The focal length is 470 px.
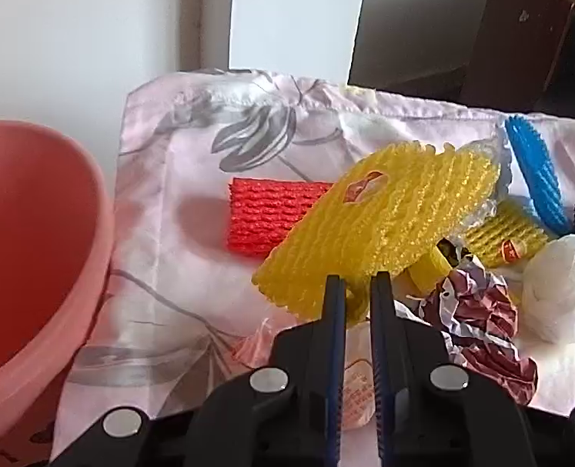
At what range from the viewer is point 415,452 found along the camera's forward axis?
0.07m

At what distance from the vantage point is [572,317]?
0.678 ft

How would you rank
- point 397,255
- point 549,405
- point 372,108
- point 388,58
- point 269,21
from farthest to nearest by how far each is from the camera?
point 388,58 > point 269,21 > point 372,108 > point 549,405 > point 397,255

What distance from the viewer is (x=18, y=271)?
1.142 ft

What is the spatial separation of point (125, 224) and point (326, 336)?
20.5cm

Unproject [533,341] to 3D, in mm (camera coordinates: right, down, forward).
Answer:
(136, 66, 239)

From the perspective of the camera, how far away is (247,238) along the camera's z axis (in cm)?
26.2

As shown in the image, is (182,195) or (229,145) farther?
(229,145)

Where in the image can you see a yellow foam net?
[386, 217]

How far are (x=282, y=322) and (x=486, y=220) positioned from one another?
0.15 metres

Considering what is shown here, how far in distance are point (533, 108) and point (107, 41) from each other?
31.68 inches

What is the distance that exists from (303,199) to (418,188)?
13.4 centimetres

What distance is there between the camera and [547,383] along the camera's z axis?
22.0 centimetres

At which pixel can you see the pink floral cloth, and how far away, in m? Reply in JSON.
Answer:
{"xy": [178, 186], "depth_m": 0.305}

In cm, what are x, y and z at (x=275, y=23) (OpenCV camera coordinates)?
(-2.6, -33.6, 71.1)

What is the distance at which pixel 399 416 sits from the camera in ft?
0.25

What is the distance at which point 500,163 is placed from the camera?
27.3 cm

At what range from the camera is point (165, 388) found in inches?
8.15

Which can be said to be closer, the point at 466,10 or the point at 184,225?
the point at 184,225
